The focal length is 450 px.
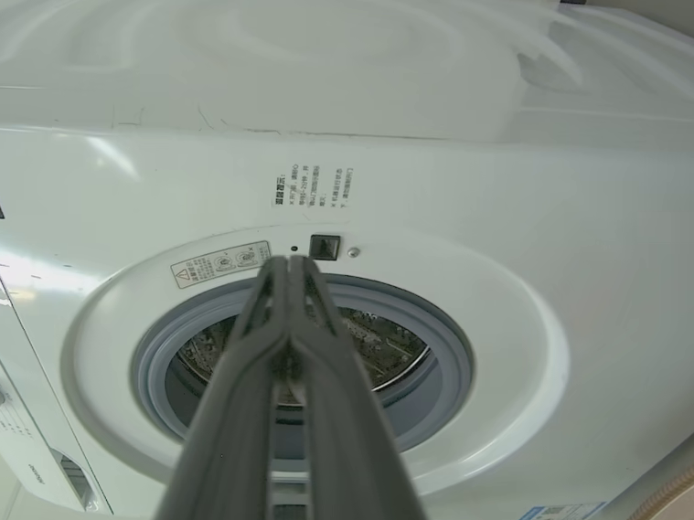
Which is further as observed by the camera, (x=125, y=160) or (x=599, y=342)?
(x=599, y=342)

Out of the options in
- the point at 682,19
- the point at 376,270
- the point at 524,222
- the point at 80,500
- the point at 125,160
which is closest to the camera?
the point at 125,160

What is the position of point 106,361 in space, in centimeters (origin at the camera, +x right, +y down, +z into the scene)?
(-22.6, 9.6, 40.0)

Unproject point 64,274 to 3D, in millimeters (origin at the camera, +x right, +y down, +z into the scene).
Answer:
(-206, 11, 305)

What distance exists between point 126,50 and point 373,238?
0.817 ft

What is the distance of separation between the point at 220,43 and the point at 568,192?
300mm

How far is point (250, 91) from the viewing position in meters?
0.295

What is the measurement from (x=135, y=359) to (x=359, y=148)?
295mm

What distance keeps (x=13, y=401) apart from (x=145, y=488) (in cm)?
21.8

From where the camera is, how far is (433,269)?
366 millimetres

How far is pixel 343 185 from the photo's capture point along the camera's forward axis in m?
0.281

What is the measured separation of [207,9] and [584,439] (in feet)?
2.094

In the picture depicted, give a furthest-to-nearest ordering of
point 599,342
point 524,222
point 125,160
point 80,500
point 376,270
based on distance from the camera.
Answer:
1. point 80,500
2. point 599,342
3. point 376,270
4. point 524,222
5. point 125,160

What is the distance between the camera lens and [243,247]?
33.0cm

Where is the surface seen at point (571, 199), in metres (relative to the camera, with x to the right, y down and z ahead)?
(0.143, -0.040, 0.311)

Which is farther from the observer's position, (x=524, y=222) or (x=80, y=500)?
(x=80, y=500)

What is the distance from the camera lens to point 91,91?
270 millimetres

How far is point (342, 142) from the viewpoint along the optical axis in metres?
0.263

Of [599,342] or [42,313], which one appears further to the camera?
[599,342]

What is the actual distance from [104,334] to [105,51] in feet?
0.785

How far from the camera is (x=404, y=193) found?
291 mm

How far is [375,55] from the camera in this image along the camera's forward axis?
0.395 m

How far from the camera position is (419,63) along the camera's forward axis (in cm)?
38.5
